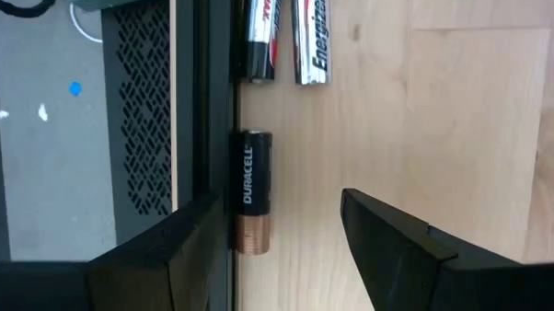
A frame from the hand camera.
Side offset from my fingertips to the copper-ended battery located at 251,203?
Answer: 14 mm to the left, approximately.
